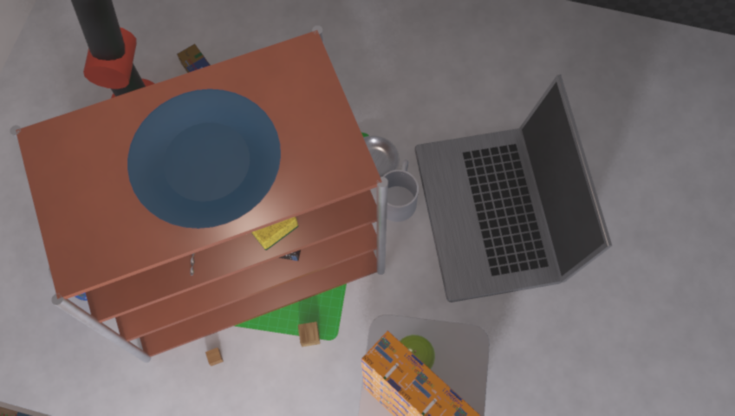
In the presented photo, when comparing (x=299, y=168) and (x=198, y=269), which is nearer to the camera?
(x=299, y=168)

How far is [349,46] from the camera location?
1695 millimetres

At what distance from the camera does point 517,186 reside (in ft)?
5.12

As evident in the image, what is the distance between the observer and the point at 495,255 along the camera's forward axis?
151.0 cm

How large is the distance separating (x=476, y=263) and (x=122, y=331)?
654 mm

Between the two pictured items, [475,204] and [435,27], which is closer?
[475,204]

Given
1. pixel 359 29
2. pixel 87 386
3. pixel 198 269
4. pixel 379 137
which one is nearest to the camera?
pixel 198 269

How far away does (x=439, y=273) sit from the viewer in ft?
4.96

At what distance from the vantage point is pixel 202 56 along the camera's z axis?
5.397 ft

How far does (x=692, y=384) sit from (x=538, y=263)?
34.8cm

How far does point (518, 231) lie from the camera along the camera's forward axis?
5.004 feet

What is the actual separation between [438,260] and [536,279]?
0.19 metres

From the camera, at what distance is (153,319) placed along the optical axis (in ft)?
4.36

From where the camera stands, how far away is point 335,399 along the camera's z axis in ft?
4.68

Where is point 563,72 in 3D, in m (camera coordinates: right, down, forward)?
(0.416, -0.287, 1.667)

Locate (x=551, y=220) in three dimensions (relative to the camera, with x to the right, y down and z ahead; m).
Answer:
(0.352, 0.024, 1.502)

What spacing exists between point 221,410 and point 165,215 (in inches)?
19.71
